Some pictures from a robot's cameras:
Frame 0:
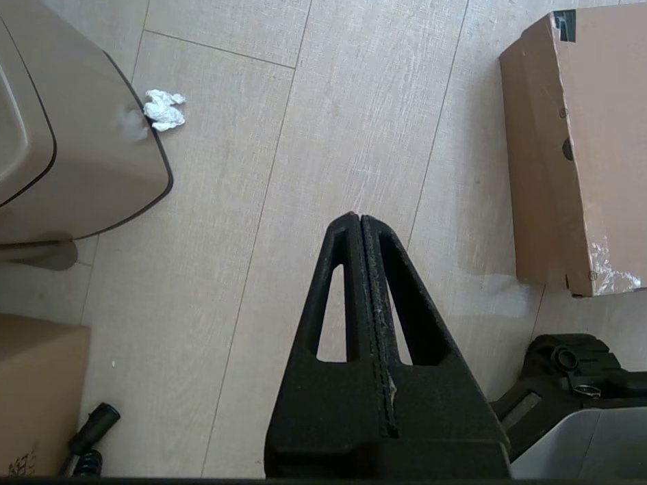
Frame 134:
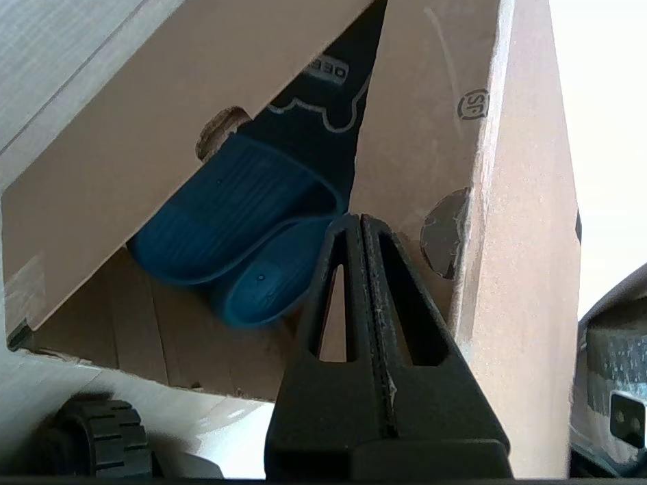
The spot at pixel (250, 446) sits 0.736 m from the camera.
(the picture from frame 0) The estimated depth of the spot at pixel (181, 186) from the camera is 0.495 m.
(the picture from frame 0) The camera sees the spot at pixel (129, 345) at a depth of 0.516 m.
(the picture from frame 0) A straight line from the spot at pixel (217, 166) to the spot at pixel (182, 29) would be 0.170 m long.
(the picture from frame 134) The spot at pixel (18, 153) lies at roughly 0.260 m from the camera.
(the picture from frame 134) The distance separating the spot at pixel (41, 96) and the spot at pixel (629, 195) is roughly 0.799 m.
